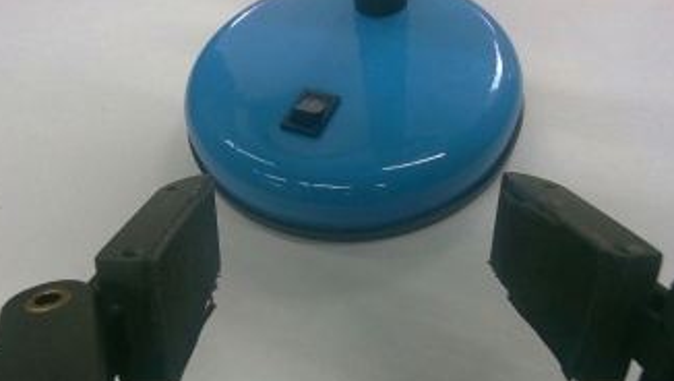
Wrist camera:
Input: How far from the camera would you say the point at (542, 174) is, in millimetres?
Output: 174
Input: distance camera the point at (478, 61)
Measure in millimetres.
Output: 179
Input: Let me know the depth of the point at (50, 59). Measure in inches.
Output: 9.7
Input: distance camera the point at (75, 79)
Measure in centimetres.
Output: 23.4
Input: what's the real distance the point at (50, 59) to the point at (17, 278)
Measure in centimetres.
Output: 14.0
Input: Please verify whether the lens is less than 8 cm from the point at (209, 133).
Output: No.
